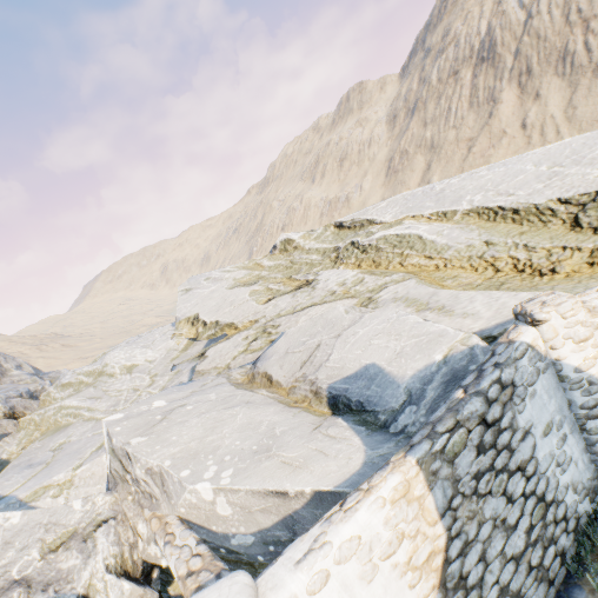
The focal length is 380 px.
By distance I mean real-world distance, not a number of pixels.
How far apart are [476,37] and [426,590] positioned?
67.1 meters

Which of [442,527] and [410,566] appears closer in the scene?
[410,566]

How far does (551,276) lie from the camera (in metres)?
9.39

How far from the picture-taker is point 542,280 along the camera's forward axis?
9.35 meters

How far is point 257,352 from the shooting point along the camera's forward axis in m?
10.6

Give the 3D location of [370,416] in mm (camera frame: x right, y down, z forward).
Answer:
(1137, 1891, 6088)

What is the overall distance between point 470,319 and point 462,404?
3573mm

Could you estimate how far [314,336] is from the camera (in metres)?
7.94

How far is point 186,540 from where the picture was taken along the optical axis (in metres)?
4.74

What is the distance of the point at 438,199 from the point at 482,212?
1.66 metres

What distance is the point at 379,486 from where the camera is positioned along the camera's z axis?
13.3 ft

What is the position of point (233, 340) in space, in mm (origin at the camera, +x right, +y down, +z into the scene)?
(-2063, 1317, 11692)

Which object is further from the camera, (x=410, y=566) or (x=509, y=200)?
(x=509, y=200)

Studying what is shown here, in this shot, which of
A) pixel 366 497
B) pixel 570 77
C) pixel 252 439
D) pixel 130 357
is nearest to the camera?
pixel 366 497

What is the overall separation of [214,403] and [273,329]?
431 centimetres

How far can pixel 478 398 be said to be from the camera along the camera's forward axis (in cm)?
492

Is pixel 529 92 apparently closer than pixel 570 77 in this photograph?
No

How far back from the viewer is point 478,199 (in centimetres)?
1139

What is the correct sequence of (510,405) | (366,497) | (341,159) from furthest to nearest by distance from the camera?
(341,159), (510,405), (366,497)

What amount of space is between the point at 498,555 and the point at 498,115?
48930mm

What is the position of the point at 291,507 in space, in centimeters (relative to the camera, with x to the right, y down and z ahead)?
(-11, 292, 520)

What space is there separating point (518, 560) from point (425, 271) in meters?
7.43

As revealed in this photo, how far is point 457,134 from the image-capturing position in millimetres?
48349
